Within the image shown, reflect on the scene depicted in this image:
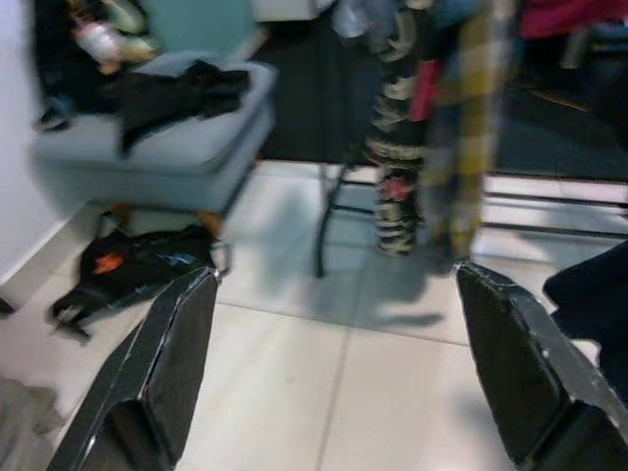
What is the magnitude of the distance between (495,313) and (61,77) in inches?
47.39

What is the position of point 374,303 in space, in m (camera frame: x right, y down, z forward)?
(0.144, 0.171, 0.984)

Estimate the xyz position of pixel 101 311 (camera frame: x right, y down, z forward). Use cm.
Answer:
(-56.3, 20.3, 104.0)

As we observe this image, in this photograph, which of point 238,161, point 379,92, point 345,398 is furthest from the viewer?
point 238,161

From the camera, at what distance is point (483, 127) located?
56.4 centimetres

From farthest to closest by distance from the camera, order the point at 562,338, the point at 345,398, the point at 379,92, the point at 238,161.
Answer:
the point at 238,161 → the point at 345,398 → the point at 379,92 → the point at 562,338

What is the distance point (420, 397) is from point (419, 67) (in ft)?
2.107

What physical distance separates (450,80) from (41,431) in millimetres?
1004

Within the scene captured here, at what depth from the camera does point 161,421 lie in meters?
0.072

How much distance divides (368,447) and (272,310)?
0.384m

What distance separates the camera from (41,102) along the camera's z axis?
1044mm

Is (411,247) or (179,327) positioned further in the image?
(411,247)

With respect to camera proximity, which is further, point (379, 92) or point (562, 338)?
point (379, 92)

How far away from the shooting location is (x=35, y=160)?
1.058 meters

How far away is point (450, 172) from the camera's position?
64.1cm

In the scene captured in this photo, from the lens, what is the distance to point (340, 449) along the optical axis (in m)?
0.774

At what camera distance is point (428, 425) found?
2.587 feet

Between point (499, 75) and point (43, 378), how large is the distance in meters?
1.096

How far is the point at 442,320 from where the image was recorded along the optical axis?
935 mm

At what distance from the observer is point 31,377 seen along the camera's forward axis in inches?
36.01

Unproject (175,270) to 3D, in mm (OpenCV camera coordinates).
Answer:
(-373, 95, 1050)

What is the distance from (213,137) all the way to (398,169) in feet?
1.626
